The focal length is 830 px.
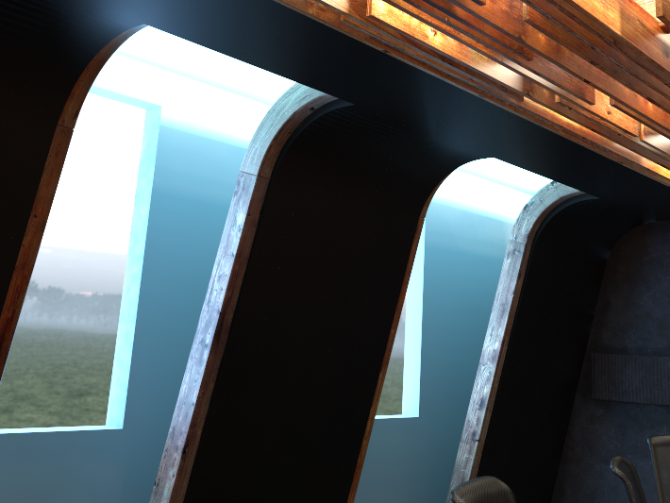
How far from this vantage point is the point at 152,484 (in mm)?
5945

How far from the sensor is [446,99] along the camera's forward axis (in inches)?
179

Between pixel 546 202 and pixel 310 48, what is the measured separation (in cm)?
412

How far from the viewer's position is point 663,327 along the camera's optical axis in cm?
828

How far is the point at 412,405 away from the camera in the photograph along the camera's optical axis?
8270 millimetres

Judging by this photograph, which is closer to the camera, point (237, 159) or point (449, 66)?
point (449, 66)

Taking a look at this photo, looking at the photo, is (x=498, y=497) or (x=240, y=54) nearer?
(x=498, y=497)

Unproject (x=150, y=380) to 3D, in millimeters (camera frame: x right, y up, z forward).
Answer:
(-1268, -872, 5933)

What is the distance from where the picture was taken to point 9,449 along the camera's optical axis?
17.0ft

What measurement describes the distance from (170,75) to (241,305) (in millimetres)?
1936

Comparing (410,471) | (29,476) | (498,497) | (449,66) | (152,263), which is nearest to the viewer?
(498,497)

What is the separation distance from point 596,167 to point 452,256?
2.89m

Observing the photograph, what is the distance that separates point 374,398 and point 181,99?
2662mm

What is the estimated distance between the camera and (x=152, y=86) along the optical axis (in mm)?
5939

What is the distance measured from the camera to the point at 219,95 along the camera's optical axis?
6.41 m

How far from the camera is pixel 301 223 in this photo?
5.42m

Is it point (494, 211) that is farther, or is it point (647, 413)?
point (494, 211)

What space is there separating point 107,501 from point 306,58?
3.31 metres

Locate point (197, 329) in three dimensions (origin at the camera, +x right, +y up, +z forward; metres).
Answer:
(-0.85, -0.47, 5.27)

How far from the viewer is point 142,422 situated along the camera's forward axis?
589 centimetres

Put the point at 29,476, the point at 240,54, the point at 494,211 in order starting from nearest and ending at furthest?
the point at 240,54 → the point at 29,476 → the point at 494,211

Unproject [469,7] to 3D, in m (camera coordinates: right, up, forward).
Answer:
(0.50, 0.90, 2.97)

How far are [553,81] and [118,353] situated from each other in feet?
11.9
